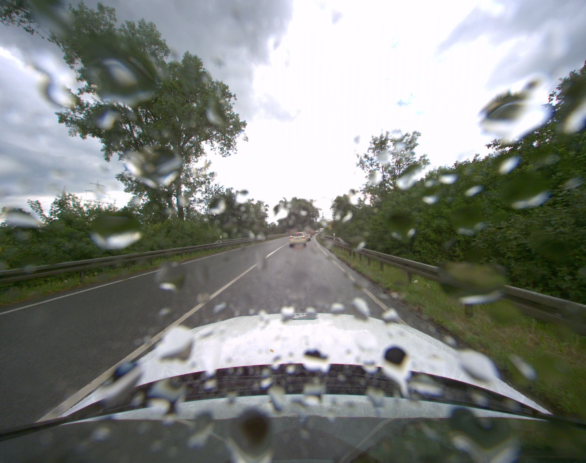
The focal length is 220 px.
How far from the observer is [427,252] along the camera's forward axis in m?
7.63

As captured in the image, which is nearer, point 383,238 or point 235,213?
point 383,238

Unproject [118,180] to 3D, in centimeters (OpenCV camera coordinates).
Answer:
(-2255, -621, 2767)

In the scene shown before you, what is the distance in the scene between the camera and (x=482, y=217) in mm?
6378

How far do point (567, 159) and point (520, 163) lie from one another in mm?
1843

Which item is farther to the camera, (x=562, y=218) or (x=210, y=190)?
(x=210, y=190)

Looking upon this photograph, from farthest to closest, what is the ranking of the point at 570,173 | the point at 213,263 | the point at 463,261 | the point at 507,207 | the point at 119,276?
1. the point at 213,263
2. the point at 119,276
3. the point at 507,207
4. the point at 463,261
5. the point at 570,173

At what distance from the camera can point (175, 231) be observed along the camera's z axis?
16.4 metres

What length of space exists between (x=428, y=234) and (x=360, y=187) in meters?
15.1

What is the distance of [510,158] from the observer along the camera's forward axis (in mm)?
7649

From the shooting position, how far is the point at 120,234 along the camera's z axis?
10.7m

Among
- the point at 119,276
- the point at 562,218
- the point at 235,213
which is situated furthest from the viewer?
the point at 235,213

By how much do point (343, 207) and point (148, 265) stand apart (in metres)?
29.1

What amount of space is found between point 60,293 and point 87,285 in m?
0.95

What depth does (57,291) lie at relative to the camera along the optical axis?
5.96 meters

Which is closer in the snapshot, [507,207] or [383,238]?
[507,207]

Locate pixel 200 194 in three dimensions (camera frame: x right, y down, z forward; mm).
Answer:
(-14466, -5245, 32916)

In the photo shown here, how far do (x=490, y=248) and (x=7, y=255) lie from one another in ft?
41.6

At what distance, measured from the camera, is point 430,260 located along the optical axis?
707cm

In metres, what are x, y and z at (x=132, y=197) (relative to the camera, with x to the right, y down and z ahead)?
(-21.76, -4.29, 28.94)

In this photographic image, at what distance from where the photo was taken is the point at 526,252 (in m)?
4.50

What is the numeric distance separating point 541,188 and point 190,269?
39.1ft

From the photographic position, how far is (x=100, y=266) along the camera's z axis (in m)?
7.59
